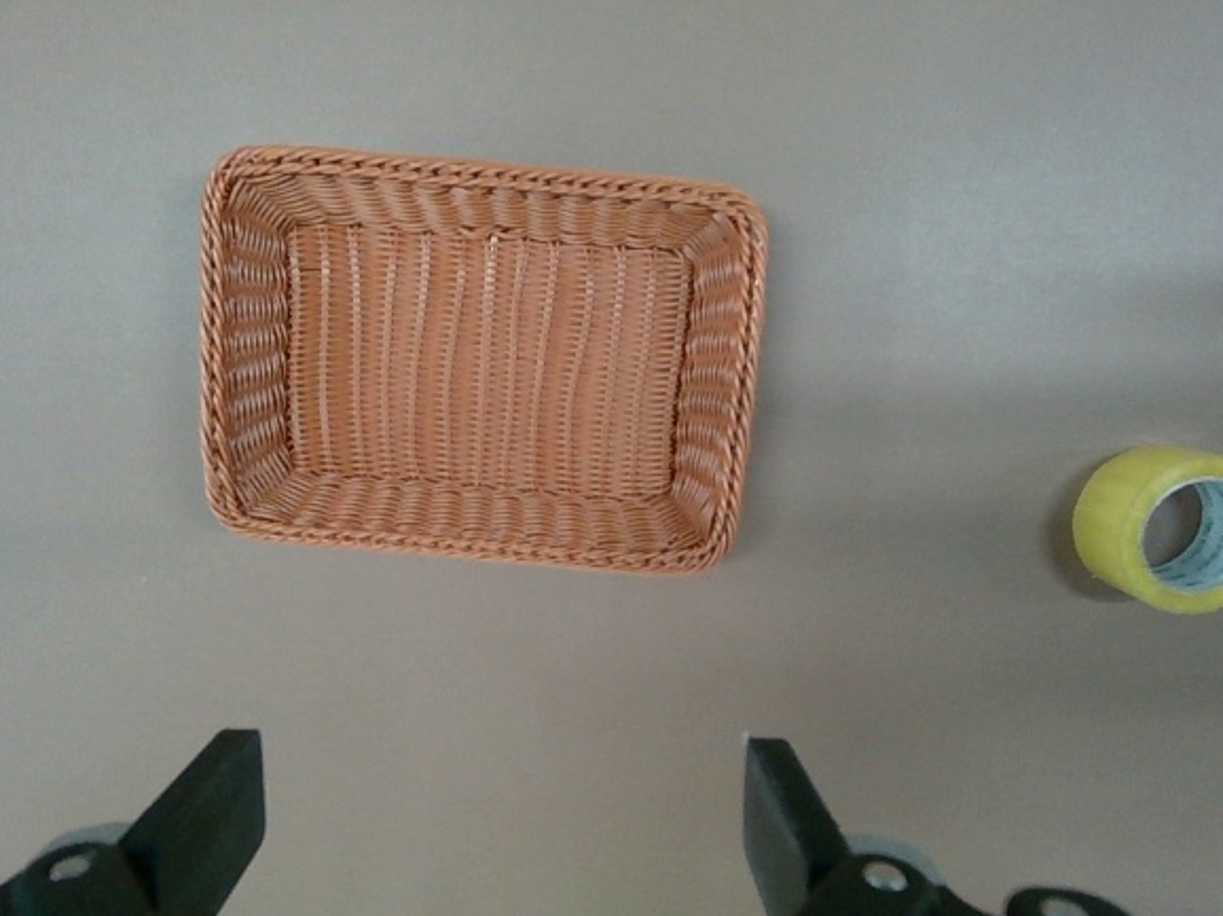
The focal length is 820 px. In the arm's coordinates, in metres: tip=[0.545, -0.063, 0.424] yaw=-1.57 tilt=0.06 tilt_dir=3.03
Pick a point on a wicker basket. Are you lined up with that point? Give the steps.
Wicker basket: at (468, 358)
Where the gripper would land: (546, 470)
Gap right in the image ≈ -0.052 m
Gap up in the image ≈ 0.080 m
Image right, in the arm's axes = (cos(yaw), sin(yaw)) = (cos(-1.57), sin(-1.57)) = (0.001, -1.000)
Image up, in the arm's axes = (-sin(yaw), cos(yaw)) = (1.000, 0.001)
Move = gap right * image right + gap up * image up = -0.052 * (0.001, -1.000) + 0.080 * (1.000, 0.001) = (0.080, 0.052) m
Goal = tip + move = (0.545, -0.063) + (0.080, 0.052) = (0.625, -0.011) m
Distance to move = sqrt(0.080^2 + 0.052^2) = 0.095 m
Lined up (within 0.02 m)? 0.095 >= 0.02, so no
